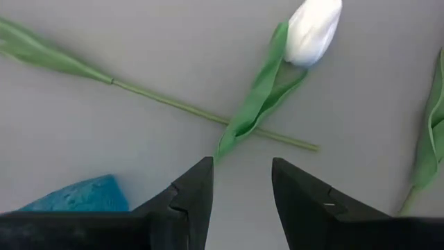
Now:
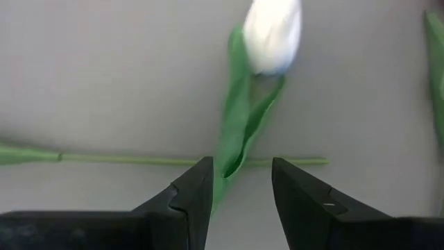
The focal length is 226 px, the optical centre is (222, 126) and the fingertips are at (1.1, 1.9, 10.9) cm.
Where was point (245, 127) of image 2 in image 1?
[264, 101]
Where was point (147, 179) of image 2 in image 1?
[174, 121]
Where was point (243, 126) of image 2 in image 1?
[263, 100]
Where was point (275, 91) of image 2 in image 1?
[297, 79]
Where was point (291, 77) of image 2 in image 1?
[312, 72]
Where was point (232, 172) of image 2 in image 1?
[242, 133]
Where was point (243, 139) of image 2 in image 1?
[259, 111]
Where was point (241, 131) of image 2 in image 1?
[260, 103]
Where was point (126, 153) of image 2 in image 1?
[164, 95]
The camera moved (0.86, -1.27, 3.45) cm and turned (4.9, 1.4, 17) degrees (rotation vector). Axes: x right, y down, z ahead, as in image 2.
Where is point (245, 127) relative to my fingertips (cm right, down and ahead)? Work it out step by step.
Same point in image 1: (264, 101)
Lens distortion: small
Corrected for the turn = (264, 101) rotated by (-4.9, -1.4, -17) degrees = (252, 110)
Shift in y = 110 - 127 = -17 px
Pixels from centre = 110 - 126 = -16 px
Depth = (focal length * move down - pixels from centre * move ahead) / shift = (226 * (-1.27) - (-16) * 3.45) / (-17) = (-287.02 - (-55.2)) / (-17) = -231.82 / (-17) = 13.6 cm
Right of the camera = (x - centre x) * depth / focal length = (245 - 222) * 13.6 / 226 = 1.4 cm
Down from the camera = (y - centre y) * depth / focal length = (127 - 126) * 13.6 / 226 = 0.1 cm
From the fingertips = (right, down, depth) - fingertips = (1.4, 0.1, 13.6) - (1.1, 1.9, 10.9) = (0.3, -1.8, 2.7) cm
Would the fingertips close on that exact spot? no
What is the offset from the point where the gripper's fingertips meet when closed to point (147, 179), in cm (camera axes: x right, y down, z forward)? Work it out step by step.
Same point in image 1: (174, 121)
Lens distortion: small
Corrected for the turn = (174, 121) rotated by (-4.9, -1.4, -17) degrees = (172, 155)
Shift in x = 172 - 147 = 25 px
Pixels from centre = 172 - 222 = -50 px
Depth = (focal length * move right - pixels from centre * move ahead) / shift = (226 * 0.86 - (-50) * 3.45) / 25 = (194.36 - (-172.5)) / 25 = 366.86 / 25 = 14.7 cm
Right of the camera = (x - centre x) * depth / focal length = (147 - 222) * 14.7 / 226 = -4.9 cm
Down from the camera = (y - centre y) * depth / focal length = (179 - 126) * 14.7 / 226 = 3.4 cm
From the fingertips = (right, down, depth) - fingertips = (-4.9, 3.4, 14.7) - (1.1, 1.9, 10.9) = (-6.0, 1.5, 3.8) cm
Would the fingertips close on that exact spot? no
